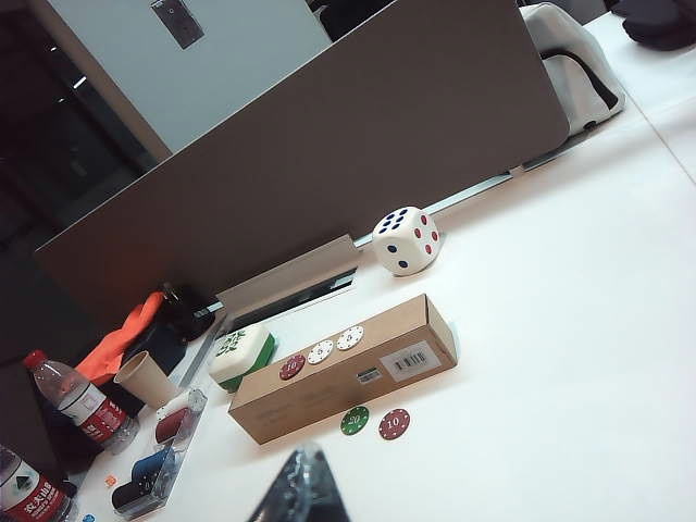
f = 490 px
Input: closest to cam between the surface at (289, 269) and the surface at (175, 71)?
Output: The surface at (289, 269).
Input: I want to know how far the surface at (542, 91) is from the camera. Give it in cm.
Output: 75.5 cm.
Input: Between the surface at (104, 82) and the surface at (216, 504), which is further from where the shot was taken?
Output: The surface at (104, 82).
Input: Say the depth of the surface at (218, 340). Give it in cm.
Output: 102.9 cm.
Input: The surface at (289, 269) to the surface at (216, 504), how far, in cm?
Output: 48.8 cm.
